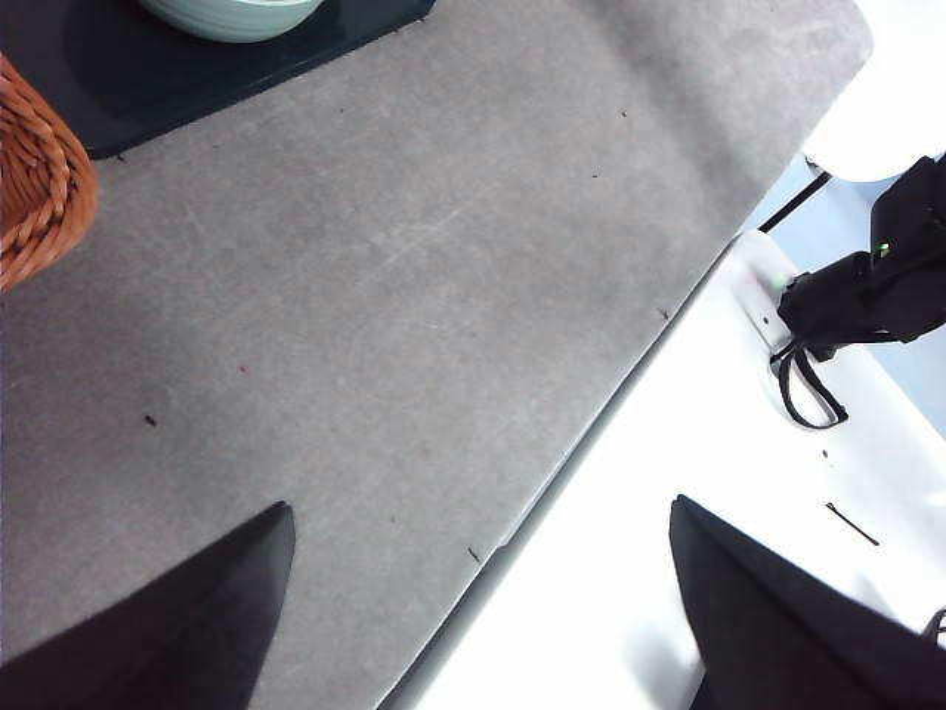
1. I need to line up with the bowl at (252, 22). How far sideways? Use a full sentence.
Compared with the fingertips, the bowl at (252, 22) sits off to the side by 110 mm to the left.
2. What distance along the pointing axis separates the jaws from the bowl at (252, 22)? Use a full sentence.
Along the gripper's pointing direction, the bowl at (252, 22) lies ahead of the fingertips by 245 mm.
